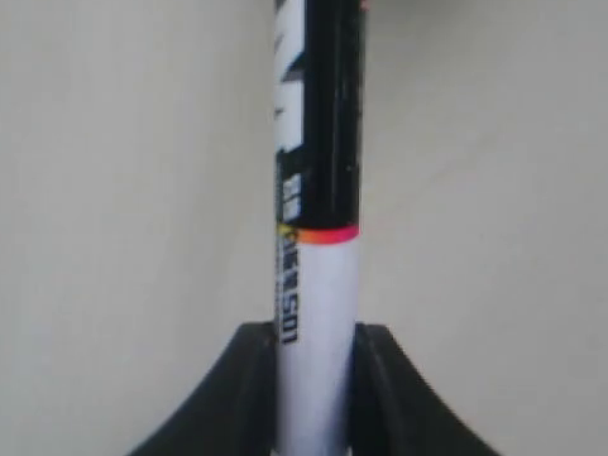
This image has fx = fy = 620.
Looking at the marker located at (317, 183) and the surface at (564, 86), the camera sits closer to the marker located at (317, 183).
Measured from the camera, the surface at (360, 326) is 4.5 inches away.
When the surface at (462, 108) and the surface at (525, 329) are compared by distance to the camera, the closer is the surface at (462, 108).
The surface at (584, 298) sits 7.5 inches from the camera.
The surface at (158, 192) lies at roughly 8.4 inches from the camera.
Judging by eye, the surface at (19, 84) is 8.1 inches from the camera.
